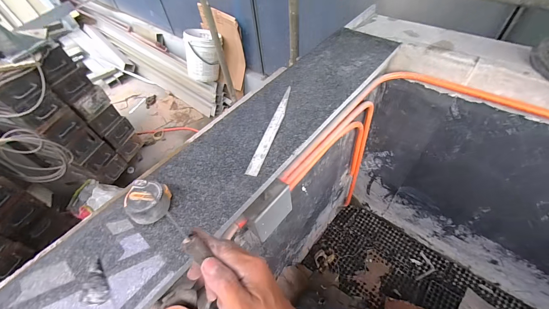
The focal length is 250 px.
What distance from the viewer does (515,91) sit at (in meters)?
0.683

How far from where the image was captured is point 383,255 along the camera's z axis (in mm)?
1414

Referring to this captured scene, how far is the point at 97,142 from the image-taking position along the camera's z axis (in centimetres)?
176.2

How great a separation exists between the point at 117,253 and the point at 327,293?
1166 mm

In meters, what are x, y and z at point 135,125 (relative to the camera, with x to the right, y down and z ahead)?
(-1.394, -0.291, 2.482)

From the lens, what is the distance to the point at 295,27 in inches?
49.41

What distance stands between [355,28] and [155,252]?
91.6cm

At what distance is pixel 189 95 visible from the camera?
2.564 m

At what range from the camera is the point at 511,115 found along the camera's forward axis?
0.717 metres

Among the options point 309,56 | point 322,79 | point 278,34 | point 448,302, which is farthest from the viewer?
point 278,34

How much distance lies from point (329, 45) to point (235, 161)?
502 millimetres

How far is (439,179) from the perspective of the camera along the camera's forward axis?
1.062 meters

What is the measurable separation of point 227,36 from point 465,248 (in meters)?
2.109

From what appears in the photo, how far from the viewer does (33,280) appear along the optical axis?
394 millimetres

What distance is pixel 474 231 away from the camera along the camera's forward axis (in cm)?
111.0

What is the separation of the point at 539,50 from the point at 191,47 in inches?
81.12

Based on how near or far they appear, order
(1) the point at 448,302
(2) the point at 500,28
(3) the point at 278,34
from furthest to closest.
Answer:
(3) the point at 278,34 > (1) the point at 448,302 > (2) the point at 500,28

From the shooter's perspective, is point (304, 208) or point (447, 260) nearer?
point (304, 208)

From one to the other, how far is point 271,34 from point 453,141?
1.466 metres

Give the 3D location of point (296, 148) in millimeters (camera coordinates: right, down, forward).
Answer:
(47, -13, 522)

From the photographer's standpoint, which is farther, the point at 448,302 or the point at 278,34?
the point at 278,34

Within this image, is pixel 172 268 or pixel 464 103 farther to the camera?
pixel 464 103

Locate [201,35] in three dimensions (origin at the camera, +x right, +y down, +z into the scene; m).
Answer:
(-0.670, -1.095, 2.263)
